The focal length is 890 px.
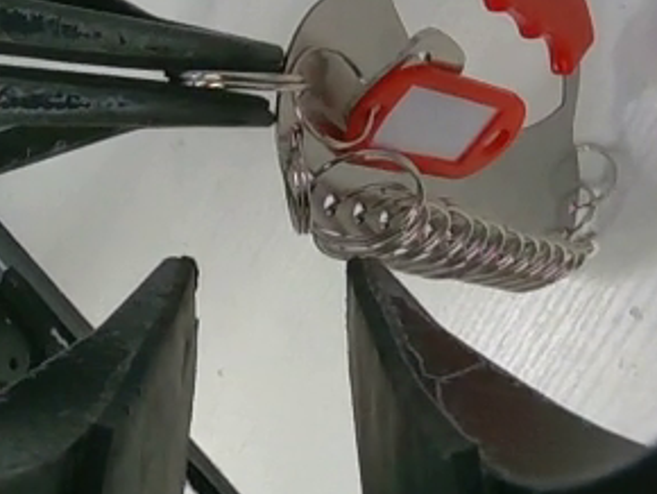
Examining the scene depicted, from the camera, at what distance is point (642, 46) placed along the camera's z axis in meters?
0.261

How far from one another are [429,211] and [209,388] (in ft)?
0.711

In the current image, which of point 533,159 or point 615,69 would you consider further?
point 615,69

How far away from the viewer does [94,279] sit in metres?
0.405

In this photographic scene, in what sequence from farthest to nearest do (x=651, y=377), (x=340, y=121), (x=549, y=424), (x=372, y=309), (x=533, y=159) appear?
1. (x=651, y=377)
2. (x=533, y=159)
3. (x=340, y=121)
4. (x=372, y=309)
5. (x=549, y=424)

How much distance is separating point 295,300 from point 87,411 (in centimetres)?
25.5

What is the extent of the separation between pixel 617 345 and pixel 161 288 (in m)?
0.181

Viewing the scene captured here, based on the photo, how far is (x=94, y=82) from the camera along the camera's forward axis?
0.423 ft

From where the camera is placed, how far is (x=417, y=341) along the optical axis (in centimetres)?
10.5

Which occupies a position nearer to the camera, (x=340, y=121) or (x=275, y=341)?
(x=340, y=121)

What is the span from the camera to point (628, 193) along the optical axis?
0.870 feet

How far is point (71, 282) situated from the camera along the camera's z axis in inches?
16.27

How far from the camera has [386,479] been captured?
92 mm

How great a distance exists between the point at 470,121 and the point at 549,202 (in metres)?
0.070

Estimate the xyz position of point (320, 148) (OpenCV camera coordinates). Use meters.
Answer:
(-0.001, -0.017, 0.152)

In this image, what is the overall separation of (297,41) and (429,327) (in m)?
0.058

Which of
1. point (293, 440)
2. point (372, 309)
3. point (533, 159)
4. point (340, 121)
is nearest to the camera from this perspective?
point (372, 309)

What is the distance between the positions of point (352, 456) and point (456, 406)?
0.245 meters

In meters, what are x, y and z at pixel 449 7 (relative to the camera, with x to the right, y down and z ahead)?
(0.041, -0.081, 0.297)

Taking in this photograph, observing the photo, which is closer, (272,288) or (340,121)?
(340,121)

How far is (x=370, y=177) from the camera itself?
158 mm

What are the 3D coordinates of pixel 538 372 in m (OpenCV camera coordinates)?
(0.065, 0.039, 0.283)

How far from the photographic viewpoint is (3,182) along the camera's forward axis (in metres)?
0.446
